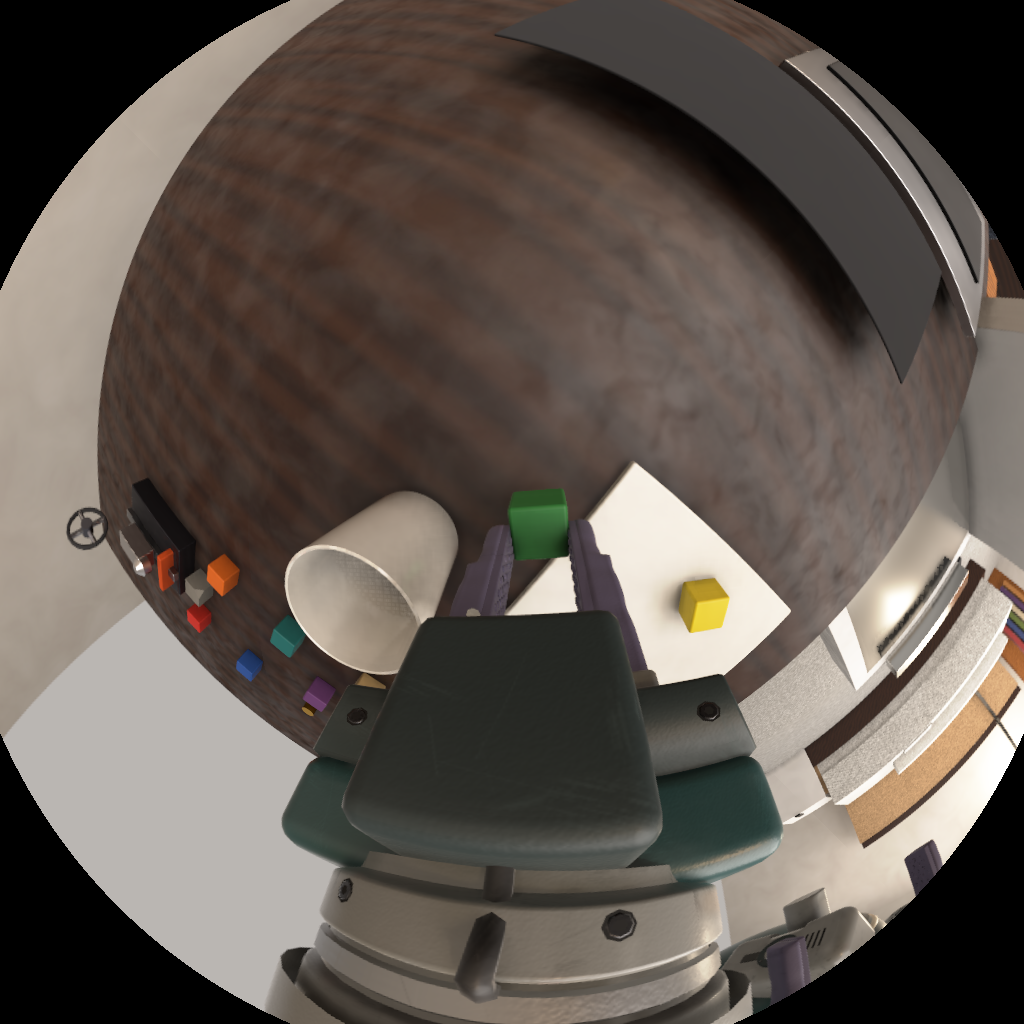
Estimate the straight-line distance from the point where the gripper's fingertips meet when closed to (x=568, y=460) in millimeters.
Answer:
62

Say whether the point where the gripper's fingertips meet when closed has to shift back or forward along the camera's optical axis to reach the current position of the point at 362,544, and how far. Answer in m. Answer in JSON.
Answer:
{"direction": "back", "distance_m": 0.029}

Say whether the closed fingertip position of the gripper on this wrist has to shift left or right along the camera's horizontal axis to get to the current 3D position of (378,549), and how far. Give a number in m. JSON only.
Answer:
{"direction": "left", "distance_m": 0.074}

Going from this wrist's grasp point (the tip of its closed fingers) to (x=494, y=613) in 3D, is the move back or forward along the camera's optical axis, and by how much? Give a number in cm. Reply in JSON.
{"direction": "back", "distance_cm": 6.1}

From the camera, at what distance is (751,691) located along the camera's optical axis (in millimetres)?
272

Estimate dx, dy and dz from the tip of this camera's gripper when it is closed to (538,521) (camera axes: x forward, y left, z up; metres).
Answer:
(-0.011, 0.002, 0.008)

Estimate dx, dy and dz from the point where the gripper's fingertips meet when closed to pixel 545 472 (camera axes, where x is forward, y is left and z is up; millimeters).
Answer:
(41, -7, 38)

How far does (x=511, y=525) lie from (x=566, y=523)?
1.02 inches

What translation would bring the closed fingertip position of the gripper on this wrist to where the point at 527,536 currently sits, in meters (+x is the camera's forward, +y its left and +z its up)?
(-0.008, 0.007, 0.001)

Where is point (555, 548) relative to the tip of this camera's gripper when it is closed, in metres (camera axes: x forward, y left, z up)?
(-0.007, -0.007, -0.005)

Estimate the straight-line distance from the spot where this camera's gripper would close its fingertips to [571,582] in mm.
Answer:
74

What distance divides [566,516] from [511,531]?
0.03 m

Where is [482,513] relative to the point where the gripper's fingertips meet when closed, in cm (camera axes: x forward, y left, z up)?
(5.5, 3.4, 1.2)

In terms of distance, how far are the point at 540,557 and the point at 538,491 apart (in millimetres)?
35

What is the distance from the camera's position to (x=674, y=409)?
18.6 centimetres

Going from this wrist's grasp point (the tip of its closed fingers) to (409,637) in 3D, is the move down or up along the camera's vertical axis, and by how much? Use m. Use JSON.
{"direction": "down", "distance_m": 0.060}

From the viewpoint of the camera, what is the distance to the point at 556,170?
13.4 centimetres

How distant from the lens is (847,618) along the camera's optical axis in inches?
12.62

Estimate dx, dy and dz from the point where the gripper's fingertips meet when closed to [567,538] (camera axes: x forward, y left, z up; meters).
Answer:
(-0.009, -0.012, 0.000)

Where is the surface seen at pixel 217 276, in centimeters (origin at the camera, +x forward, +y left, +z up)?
(16.4, 26.5, 21.2)
